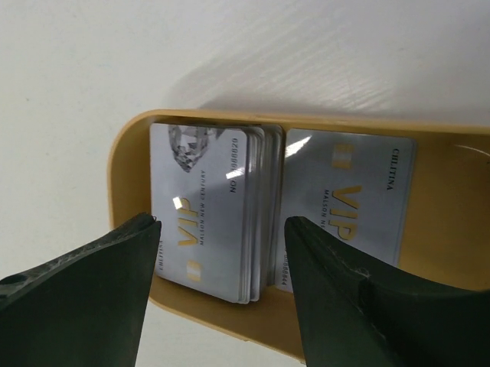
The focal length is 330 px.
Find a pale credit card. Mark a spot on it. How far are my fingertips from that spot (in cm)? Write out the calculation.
Where the fingertips would meet: at (220, 222), depth ≈ 14.9 cm
Pale credit card: at (347, 170), depth ≈ 14.7 cm
Forward = object depth − fingertip depth = 14.7 − 14.9 = -0.2 cm
Right of the fingertips ≈ 5.6 cm
Down from the fingertips ≈ -2.4 cm
Straight-line distance = √(forward² + right² + down²) = √((-0.2)² + 5.6² + (-2.4)²) = 6.1 cm
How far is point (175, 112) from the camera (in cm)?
15.1
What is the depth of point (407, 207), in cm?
14.0
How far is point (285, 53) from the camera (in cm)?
15.6
